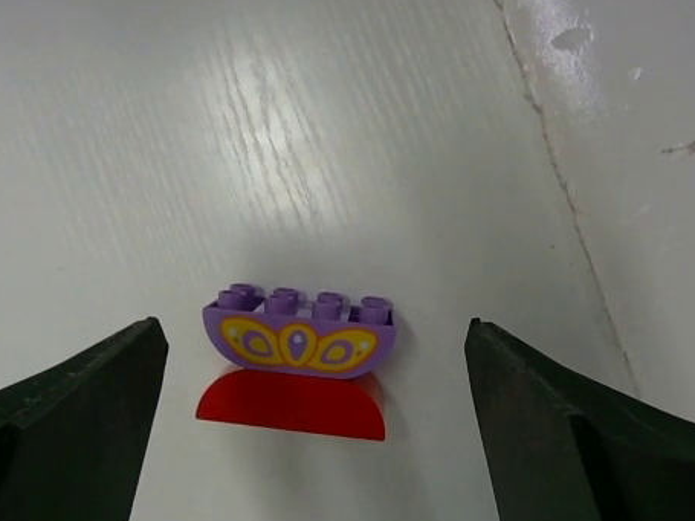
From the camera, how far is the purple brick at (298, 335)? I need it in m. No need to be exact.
0.19 m.
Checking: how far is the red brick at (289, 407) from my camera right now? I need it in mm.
204 mm.
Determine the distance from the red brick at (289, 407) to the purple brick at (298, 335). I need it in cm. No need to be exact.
3 cm.
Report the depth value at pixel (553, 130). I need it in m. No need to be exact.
0.21 m.
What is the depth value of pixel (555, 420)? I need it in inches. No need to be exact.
4 in.
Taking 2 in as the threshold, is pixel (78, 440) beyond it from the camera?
Yes.
